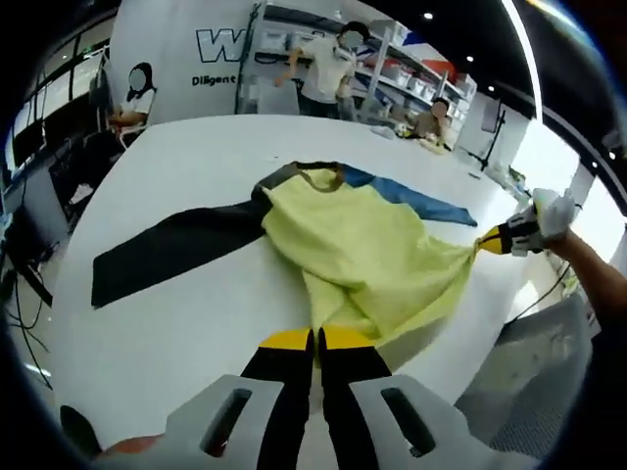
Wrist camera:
Query: Say how far pixel (300, 254) is from pixel (194, 99). Give it in cm. Round it. Say it as you would aloud.
Result: Two hundred fifty-four centimetres.
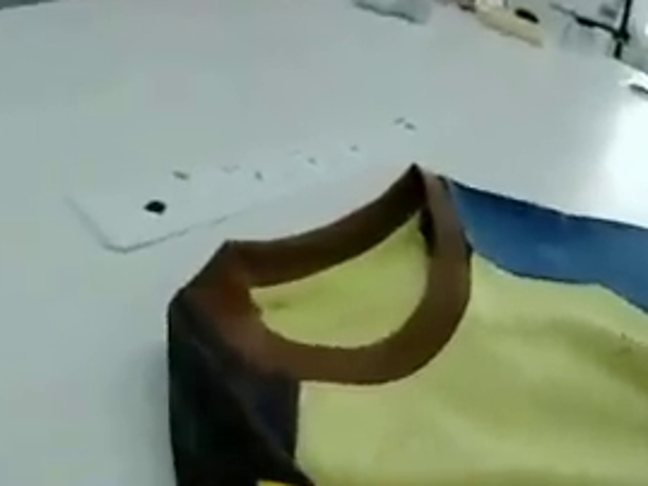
Query: Say how far pixel (266, 386) is from pixel (350, 34). Give it in cm. Round it. Say it as you would aloud.
Result: Fifty-nine centimetres.
